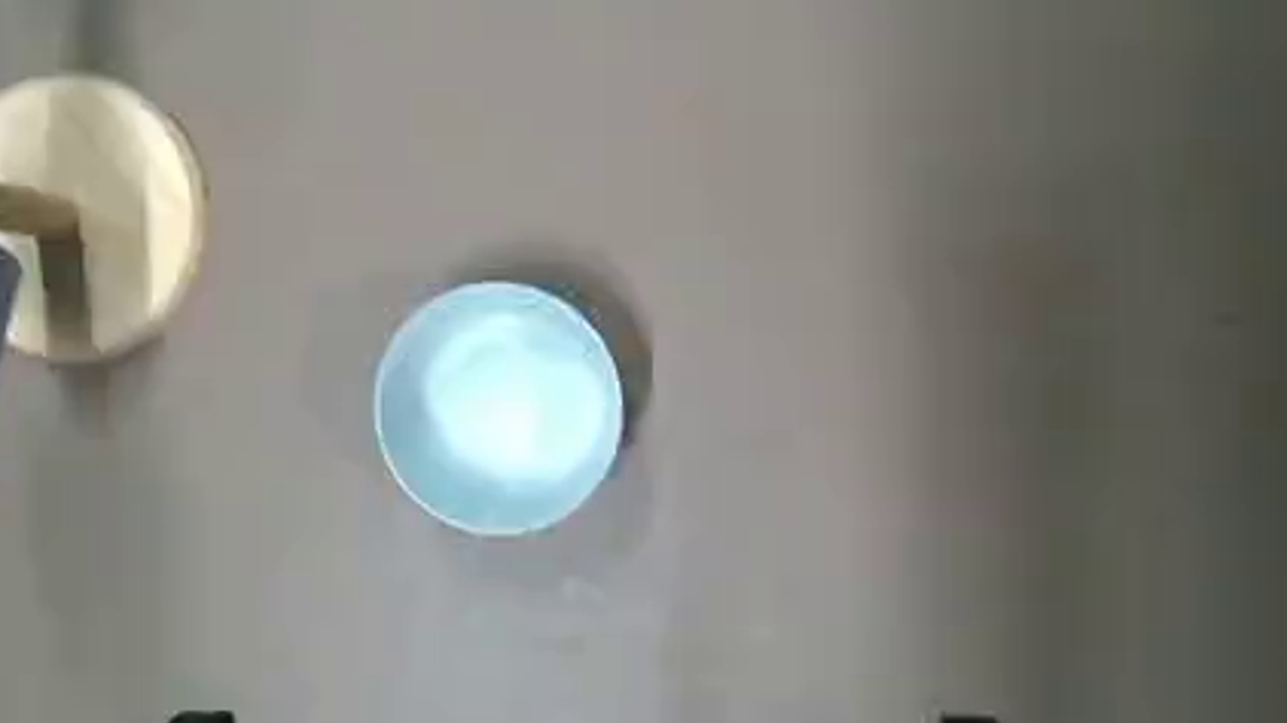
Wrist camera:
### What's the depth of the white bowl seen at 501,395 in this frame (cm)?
60.1cm.

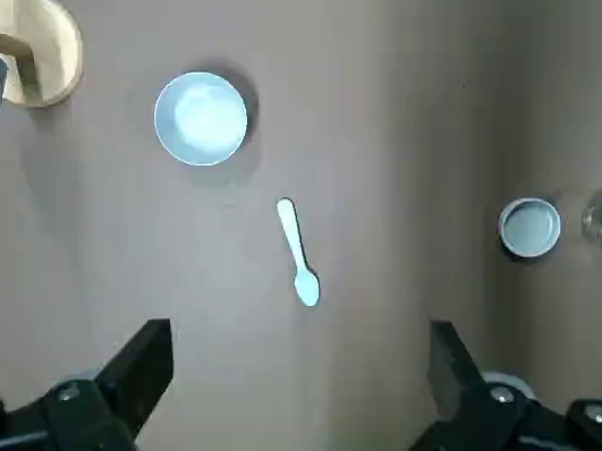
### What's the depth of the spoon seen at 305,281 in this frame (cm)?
63.6cm.

